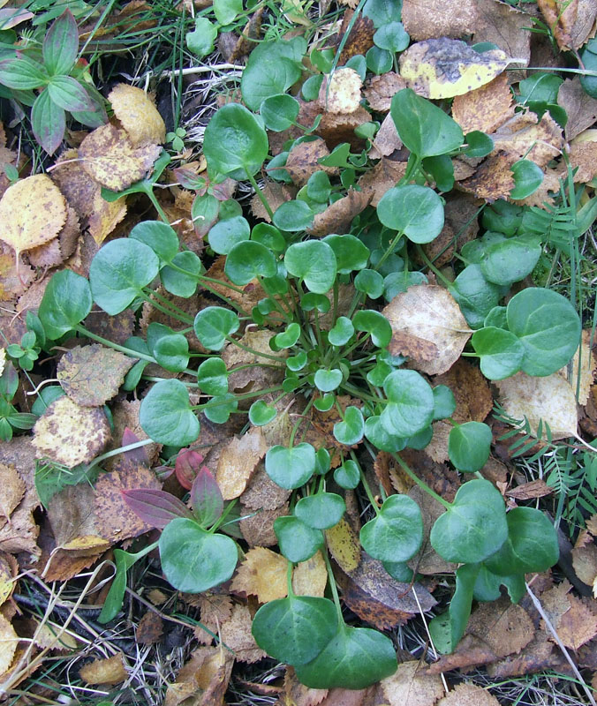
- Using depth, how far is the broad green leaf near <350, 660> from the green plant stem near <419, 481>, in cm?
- About 7 cm.
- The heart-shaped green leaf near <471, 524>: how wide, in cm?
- About 3 cm.
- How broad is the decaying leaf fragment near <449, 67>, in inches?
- About 1 in.
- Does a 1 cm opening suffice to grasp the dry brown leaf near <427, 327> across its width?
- No.
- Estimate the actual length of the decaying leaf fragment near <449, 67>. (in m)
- About 0.05 m.
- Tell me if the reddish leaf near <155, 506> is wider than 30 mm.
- No.
